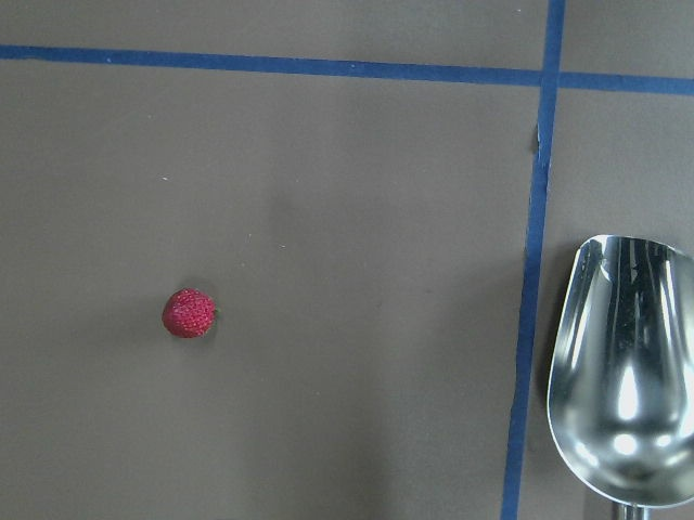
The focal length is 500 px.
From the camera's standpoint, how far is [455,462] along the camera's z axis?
0.32 m

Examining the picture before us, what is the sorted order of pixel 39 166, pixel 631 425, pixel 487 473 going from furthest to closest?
pixel 39 166, pixel 487 473, pixel 631 425

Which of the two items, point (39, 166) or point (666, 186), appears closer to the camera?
point (666, 186)

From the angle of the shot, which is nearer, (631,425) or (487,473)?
(631,425)

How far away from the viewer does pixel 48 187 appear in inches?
13.30

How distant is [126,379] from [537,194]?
0.29 meters

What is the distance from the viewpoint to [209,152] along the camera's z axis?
0.33 m

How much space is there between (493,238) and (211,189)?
0.18m

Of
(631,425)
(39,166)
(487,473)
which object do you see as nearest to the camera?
(631,425)

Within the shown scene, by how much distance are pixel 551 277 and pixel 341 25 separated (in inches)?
8.13

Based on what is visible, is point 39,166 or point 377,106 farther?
point 39,166

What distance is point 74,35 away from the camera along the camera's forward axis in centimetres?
33.5

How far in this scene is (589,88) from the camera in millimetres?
306

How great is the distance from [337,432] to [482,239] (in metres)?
0.15

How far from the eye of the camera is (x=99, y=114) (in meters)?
0.33

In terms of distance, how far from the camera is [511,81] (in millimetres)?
310

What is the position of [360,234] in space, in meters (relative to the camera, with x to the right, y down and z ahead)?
(0.008, -0.015, 0.319)

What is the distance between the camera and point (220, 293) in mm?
328

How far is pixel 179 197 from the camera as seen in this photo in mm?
330

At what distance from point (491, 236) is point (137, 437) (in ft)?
0.87

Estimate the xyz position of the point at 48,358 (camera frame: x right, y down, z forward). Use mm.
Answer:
(-203, 68, 339)

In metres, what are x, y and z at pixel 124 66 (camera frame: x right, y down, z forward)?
(-0.149, -0.127, 0.332)

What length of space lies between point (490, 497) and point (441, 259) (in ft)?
0.50
